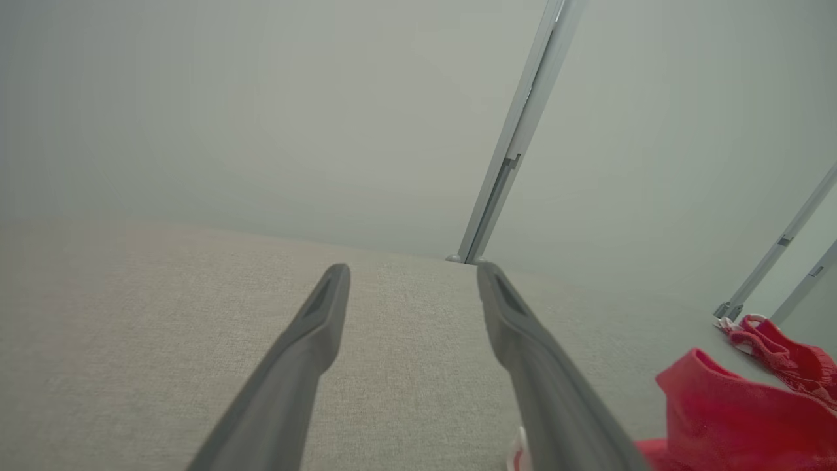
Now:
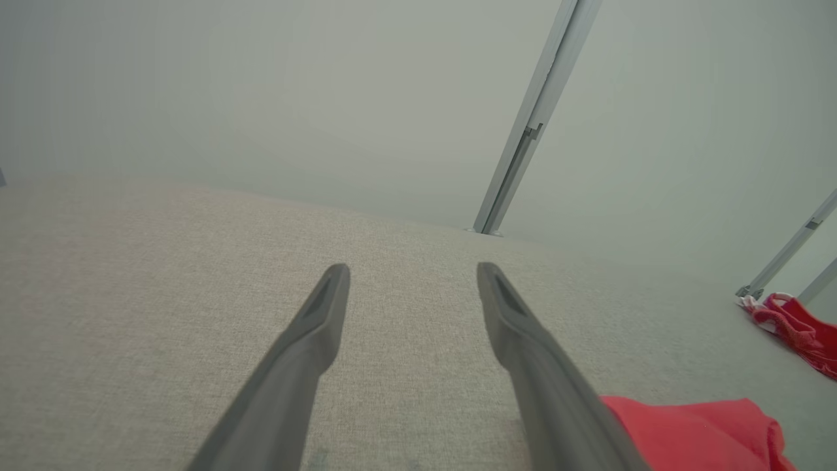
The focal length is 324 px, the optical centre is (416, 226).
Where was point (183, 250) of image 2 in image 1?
[163, 297]
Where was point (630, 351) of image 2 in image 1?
[609, 383]
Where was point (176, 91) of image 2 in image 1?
[160, 129]
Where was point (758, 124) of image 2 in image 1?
[724, 149]
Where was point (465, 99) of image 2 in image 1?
[445, 133]
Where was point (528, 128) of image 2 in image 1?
[507, 159]
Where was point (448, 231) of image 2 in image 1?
[430, 264]
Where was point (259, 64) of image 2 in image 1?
[244, 103]
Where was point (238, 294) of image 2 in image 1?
[218, 342]
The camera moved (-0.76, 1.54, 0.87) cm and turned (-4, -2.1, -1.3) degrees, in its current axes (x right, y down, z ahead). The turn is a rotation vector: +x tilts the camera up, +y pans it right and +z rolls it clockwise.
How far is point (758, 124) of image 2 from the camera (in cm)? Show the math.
In image 1: (724, 149)
Lens distortion: too large to triangulate
Depth ~ 70.3 cm
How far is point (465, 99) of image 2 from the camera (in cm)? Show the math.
In image 1: (445, 133)
Lens distortion: small
Without the rotation = (445, 133) rotated by (4, 2.1, 1.3) degrees = (460, 108)
Shift in y = 108 - 99 = 9 px, too small to triangulate
Depth ~ 61.9 cm
